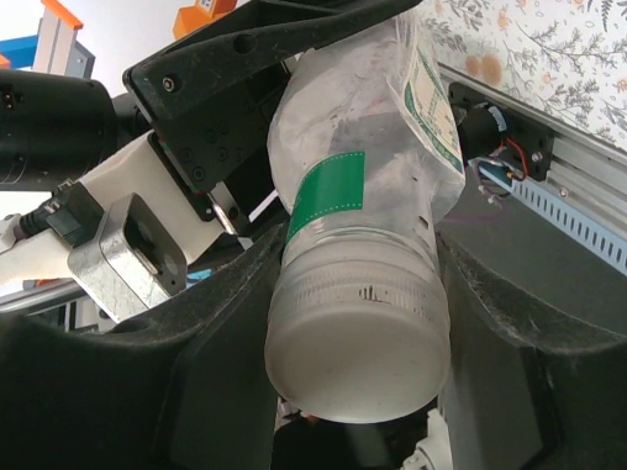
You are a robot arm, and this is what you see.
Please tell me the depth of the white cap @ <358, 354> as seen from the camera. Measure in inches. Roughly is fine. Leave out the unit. 4
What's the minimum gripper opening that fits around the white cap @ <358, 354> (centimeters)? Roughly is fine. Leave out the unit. 4
